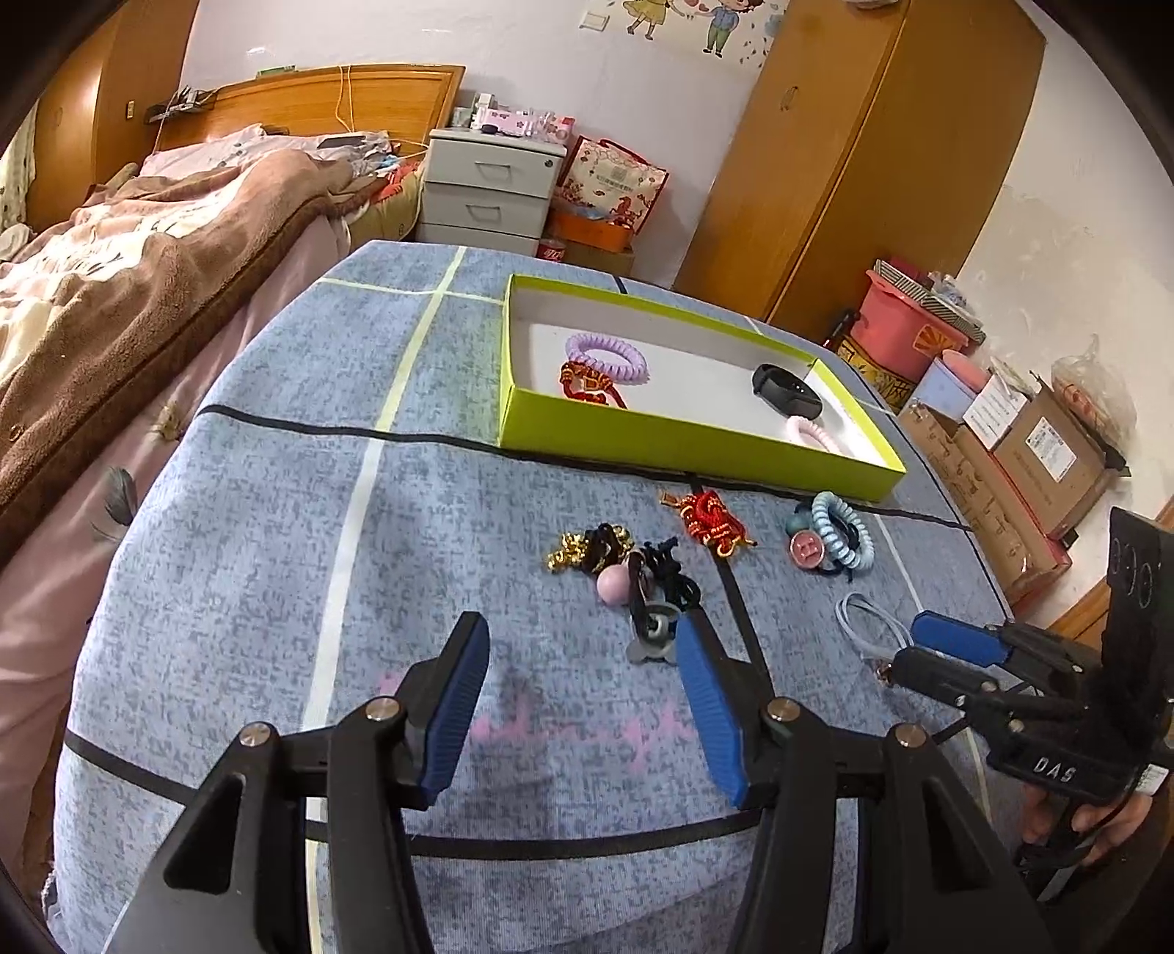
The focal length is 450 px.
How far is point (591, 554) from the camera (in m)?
0.17
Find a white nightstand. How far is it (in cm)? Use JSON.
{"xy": [488, 187], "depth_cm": 103.2}
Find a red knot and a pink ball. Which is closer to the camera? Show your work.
Red knot: pixel (708, 521), depth ~ 19.4 cm
Pink ball: pixel (616, 580), depth ~ 15.9 cm
Comparison: 15.9 < 19.4
Answer: pink ball
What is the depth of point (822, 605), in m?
0.20
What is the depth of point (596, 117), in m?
1.20
